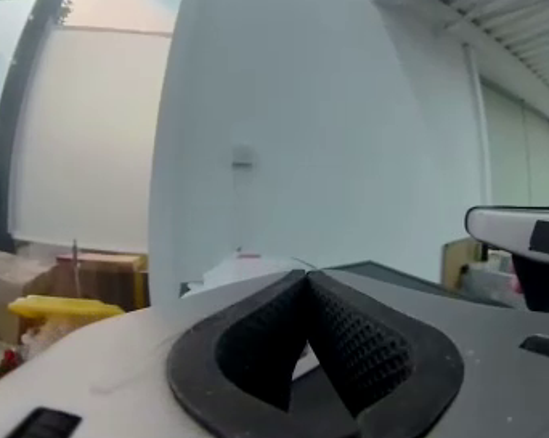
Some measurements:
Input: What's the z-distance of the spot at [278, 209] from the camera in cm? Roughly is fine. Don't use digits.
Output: One hundred eleven centimetres
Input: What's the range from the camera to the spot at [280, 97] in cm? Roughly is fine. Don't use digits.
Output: One hundred two centimetres
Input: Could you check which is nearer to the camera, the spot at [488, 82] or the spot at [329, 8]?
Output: The spot at [329, 8]
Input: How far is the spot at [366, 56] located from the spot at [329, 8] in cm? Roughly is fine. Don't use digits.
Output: Thirty-six centimetres
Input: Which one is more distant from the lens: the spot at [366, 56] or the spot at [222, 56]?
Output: The spot at [366, 56]
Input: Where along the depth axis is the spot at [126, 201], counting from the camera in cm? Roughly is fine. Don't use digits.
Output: One hundred eighteen centimetres
